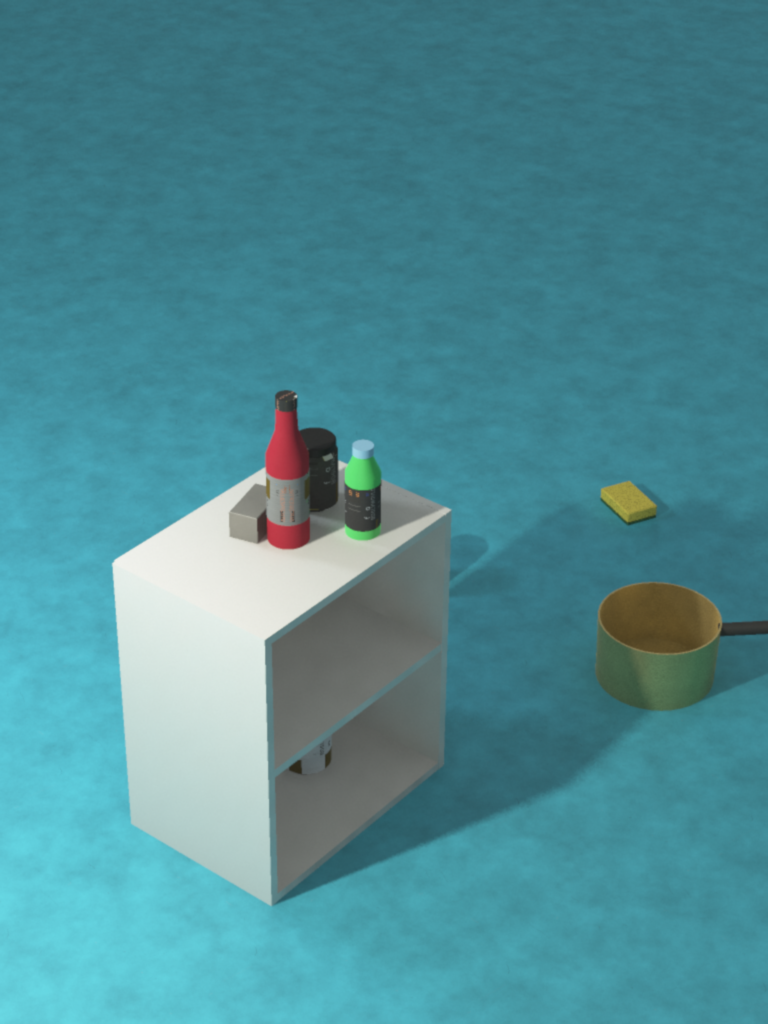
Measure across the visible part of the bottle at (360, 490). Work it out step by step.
True size ≈ 4.9 cm
Edge pixels: (345, 490), (380, 490)
Apparent size = 380 - 345 = 35 px
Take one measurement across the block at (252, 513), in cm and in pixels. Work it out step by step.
True size ≈ 5.2 cm
Edge pixels: (229, 513), (266, 513)
Apparent size = 266 - 229 = 37 px
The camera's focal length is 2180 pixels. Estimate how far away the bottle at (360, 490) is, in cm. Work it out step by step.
Depth = focal length × true size / apparent size = 2180 × 4.9 / 35 = 305.2 cm
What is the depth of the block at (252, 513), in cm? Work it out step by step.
Depth = focal length × true size / apparent size = 2180 × 5.2 / 37 = 306.4 cm
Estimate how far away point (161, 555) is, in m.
3.026
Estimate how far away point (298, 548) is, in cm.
304.4
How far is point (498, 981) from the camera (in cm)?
300.3
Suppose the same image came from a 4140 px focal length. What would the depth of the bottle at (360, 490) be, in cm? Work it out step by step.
Depth = focal length × true size / apparent size = 4140 × 4.9 / 35 = 579.6 cm
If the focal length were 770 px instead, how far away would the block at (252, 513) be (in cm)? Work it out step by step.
Depth = focal length × true size / apparent size = 770 × 5.2 / 37 = 108.2 cm
